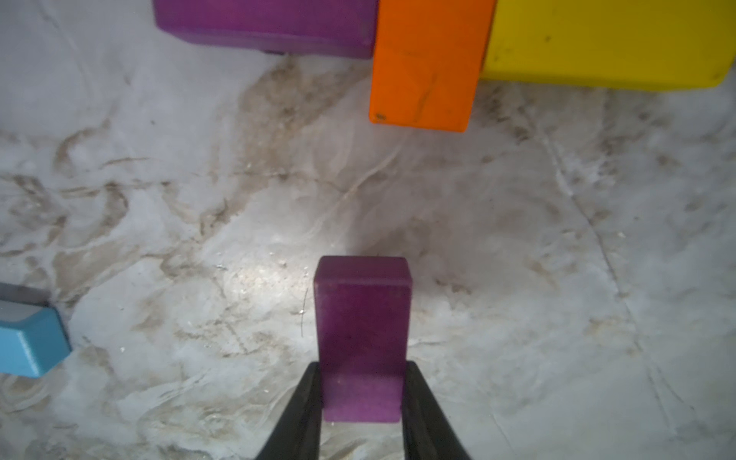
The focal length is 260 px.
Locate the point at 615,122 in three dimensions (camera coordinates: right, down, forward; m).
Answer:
(0.082, -0.032, 0.083)

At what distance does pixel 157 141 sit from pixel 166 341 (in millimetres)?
92

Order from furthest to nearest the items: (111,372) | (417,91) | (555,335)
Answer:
(111,372) → (555,335) → (417,91)

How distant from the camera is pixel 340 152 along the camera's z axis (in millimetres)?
92

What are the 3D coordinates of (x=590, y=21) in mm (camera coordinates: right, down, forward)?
(57, -48, 64)

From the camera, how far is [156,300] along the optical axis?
0.393ft

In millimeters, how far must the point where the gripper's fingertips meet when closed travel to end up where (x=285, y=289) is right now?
46

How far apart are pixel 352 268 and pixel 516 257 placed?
0.222 ft

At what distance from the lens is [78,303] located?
123 millimetres

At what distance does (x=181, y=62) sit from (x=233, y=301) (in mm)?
88

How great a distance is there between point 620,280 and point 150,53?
0.187 meters

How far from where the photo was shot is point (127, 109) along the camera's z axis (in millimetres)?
91

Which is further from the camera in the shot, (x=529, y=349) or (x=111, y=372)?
(x=111, y=372)

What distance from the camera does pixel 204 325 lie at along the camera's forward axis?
0.123 meters

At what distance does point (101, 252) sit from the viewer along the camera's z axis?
11.3cm

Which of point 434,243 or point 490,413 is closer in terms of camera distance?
point 434,243

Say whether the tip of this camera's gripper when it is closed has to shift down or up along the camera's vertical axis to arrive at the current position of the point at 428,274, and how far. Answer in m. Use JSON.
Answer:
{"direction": "up", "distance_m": 0.033}

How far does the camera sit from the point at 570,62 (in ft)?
0.221

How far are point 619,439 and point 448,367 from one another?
100 millimetres

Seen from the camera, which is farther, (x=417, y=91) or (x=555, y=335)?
(x=555, y=335)

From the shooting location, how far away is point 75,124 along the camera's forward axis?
9.4 centimetres

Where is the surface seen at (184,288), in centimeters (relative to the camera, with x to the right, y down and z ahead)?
(-8.0, 2.6, 11.6)

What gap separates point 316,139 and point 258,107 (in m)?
0.022

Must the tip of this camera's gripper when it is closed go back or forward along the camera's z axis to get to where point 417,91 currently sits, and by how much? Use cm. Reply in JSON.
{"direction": "back", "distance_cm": 2.4}

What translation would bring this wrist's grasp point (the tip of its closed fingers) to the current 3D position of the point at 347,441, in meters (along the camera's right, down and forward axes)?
(-0.009, 0.062, 0.050)

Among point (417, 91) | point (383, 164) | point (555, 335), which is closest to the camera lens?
point (417, 91)

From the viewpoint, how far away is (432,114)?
7.3 cm
